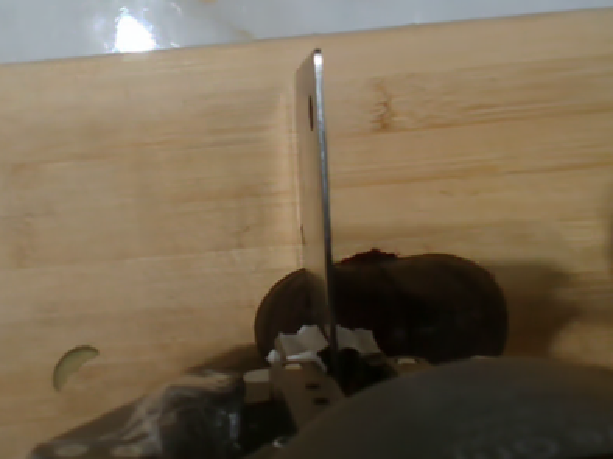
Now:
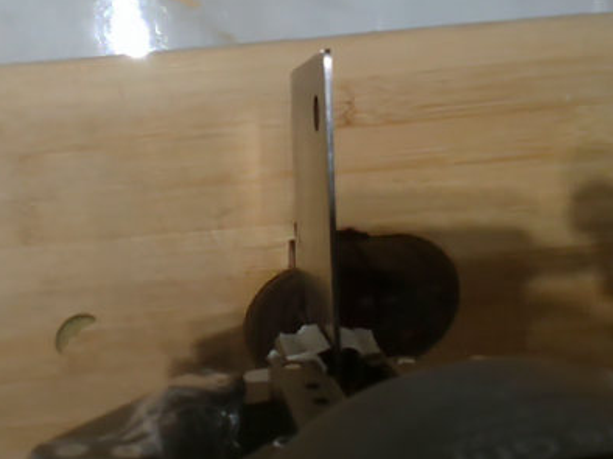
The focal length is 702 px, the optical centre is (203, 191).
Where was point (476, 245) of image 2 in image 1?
[534, 265]
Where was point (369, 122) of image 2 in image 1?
[408, 125]
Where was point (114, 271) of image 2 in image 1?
[119, 297]
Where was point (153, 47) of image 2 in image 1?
[162, 45]
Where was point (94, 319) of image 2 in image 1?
[97, 352]
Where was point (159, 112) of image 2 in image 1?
[170, 117]
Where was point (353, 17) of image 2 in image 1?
[387, 11]
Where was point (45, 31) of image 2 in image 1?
[44, 30]
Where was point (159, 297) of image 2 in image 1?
[171, 327]
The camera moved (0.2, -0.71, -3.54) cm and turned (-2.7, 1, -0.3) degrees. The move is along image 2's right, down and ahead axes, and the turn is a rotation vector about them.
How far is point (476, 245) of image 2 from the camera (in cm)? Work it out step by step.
Match in image 1: (534, 265)
Lens distortion: small
With the camera's turn undone = (534, 265) rotated by (2.7, -1, 0.3) degrees = (518, 233)
Disparity in x = 518 - 476 = 42 px
Pixels from centre = 518 - 203 = 315 px
Depth = (focal length × move right - pixels from centre × move ahead) / disparity = (702 × 0.2 - 315 × (-3.54)) / 42 = (140.4 - (-1115.1)) / 42 = 1255.5 / 42 = 29.9 cm
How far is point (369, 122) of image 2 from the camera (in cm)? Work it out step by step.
Match in image 1: (408, 125)
Lens distortion: small
With the camera's turn undone = (408, 125) rotated by (2.7, -1, 0.3) degrees = (396, 93)
Disparity in y = 93 - 122 = -29 px
Pixels from centre = 93 - 191 = -98 px
Depth = (focal length × move down - pixels from centre × move ahead) / disparity = (702 × (-0.71) - (-98) × (-3.54)) / (-29) = (-498.42 - 346.92) / (-29) = -845.34 / (-29) = 29.1 cm
